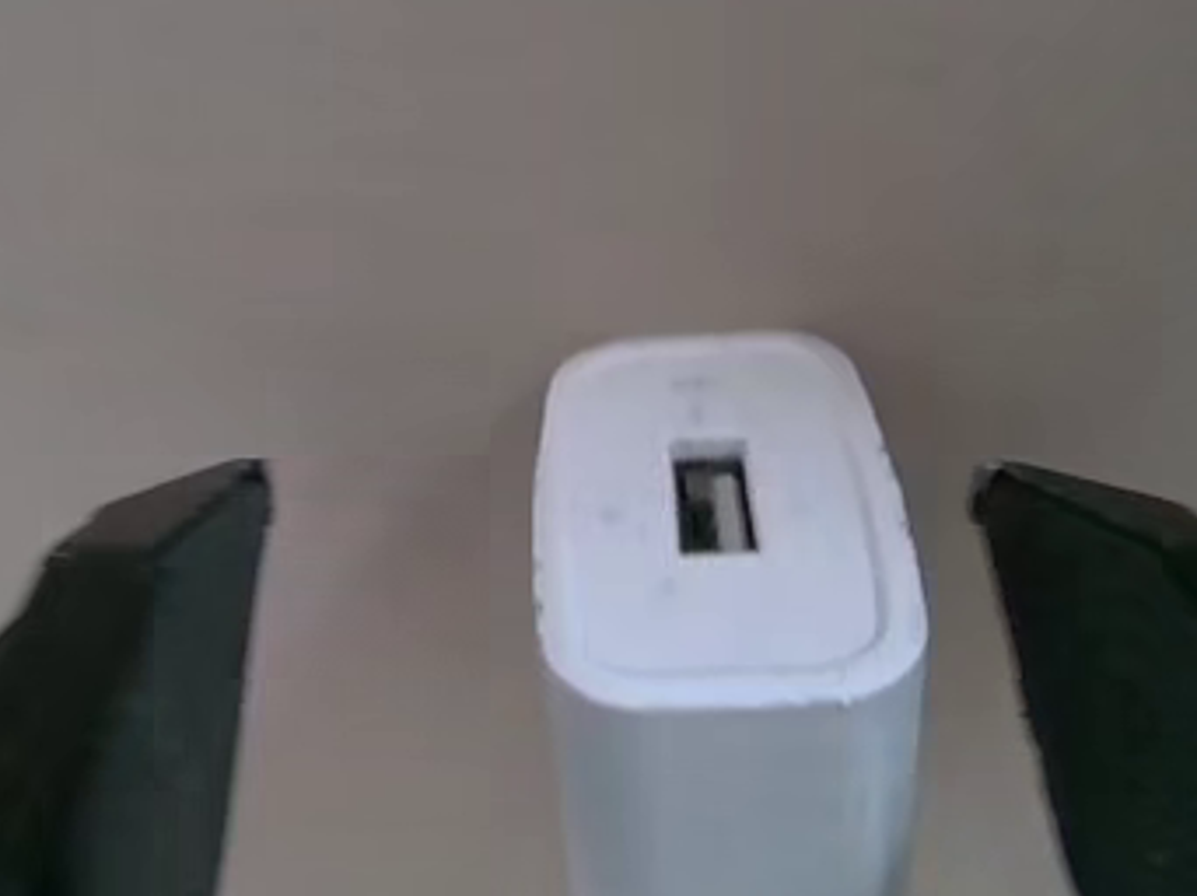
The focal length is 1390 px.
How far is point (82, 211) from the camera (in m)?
0.109
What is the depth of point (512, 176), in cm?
10.4
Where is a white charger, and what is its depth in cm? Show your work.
Location: (733, 680)
Endpoints: (554, 742), (918, 742)
Size in pixels = 918 - 554 = 364 px
Real size ~ 2.3 cm
Distance = focal length * real size / size in pixels = 1390 * 2.3 / 364 = 8.8 cm
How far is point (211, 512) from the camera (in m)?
0.096
